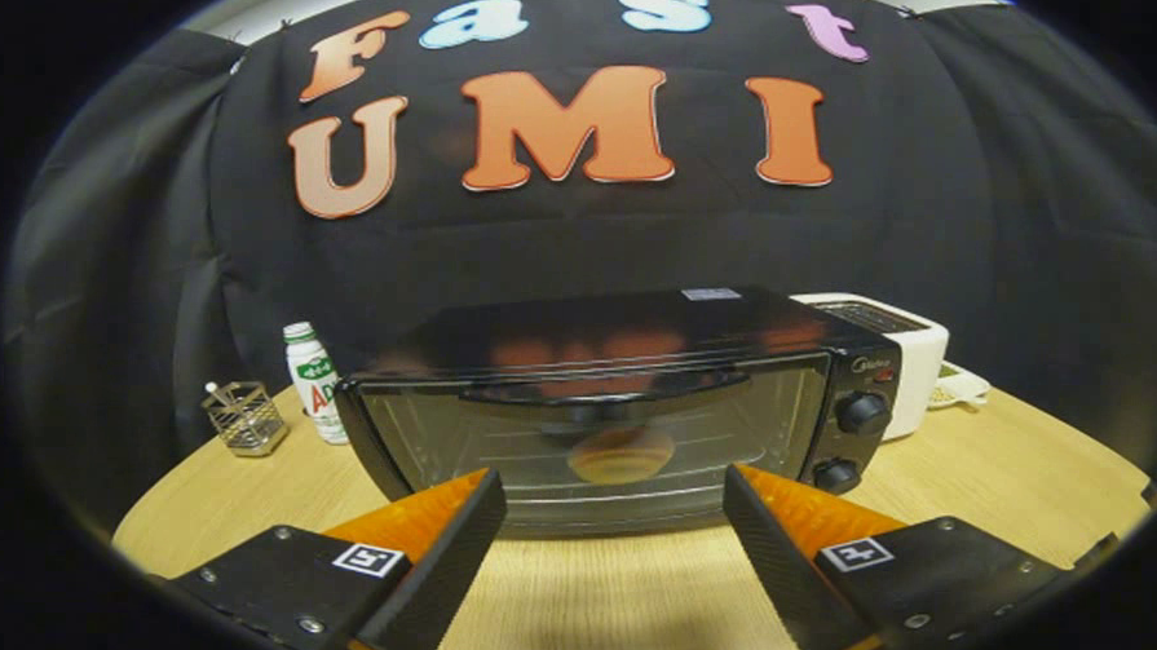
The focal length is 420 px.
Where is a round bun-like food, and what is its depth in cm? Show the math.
Location: (618, 456)
Edge pixels: (568, 460), (673, 452)
Apparent span = √((673 - 568)² + (460 - 452)²) = 105 px
True span ≈ 6.2 cm
Depth = focal length · true span / apparent span = 420 · 6.2 / 105 = 24.8 cm
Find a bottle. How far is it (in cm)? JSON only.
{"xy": [313, 375], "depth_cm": 38.8}
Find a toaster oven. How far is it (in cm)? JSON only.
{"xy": [600, 394], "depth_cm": 19.6}
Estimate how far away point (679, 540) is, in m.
0.271
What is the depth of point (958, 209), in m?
0.690
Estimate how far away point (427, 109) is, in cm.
64.4
